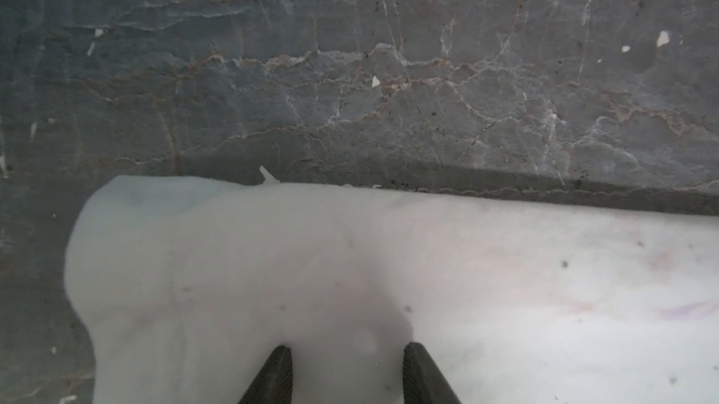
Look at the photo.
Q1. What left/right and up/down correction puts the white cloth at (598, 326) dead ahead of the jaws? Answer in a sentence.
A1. The alignment correction needed for the white cloth in the gripper's frame is 3.3 inches to the right and 0.2 inches up.

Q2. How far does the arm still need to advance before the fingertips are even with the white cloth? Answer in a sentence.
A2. The along-axis distance from the fingertips to the white cloth works out to 0.4 inches.

